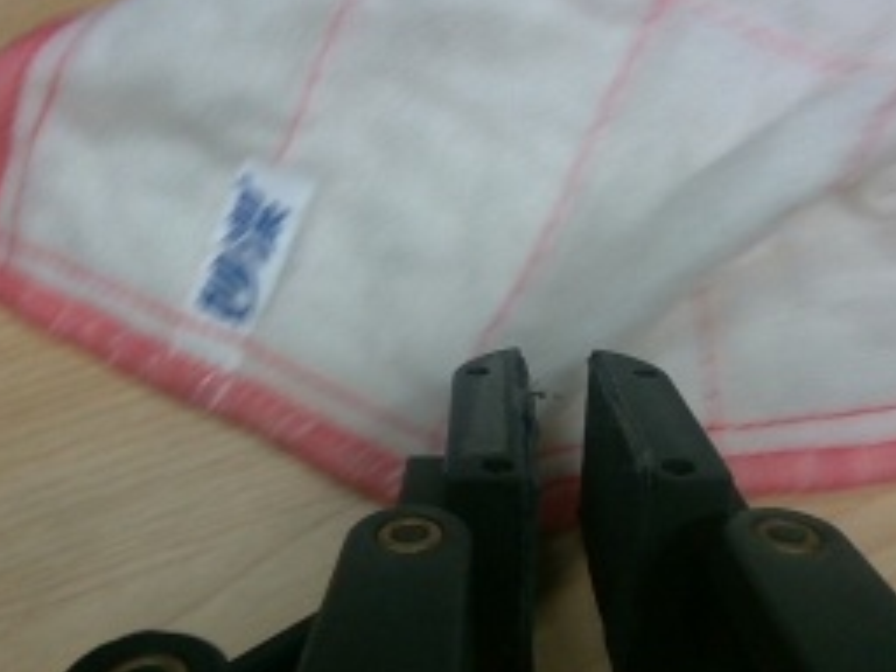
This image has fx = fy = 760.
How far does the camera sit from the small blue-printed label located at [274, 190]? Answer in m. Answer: 0.124
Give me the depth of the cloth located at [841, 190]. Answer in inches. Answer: 4.8
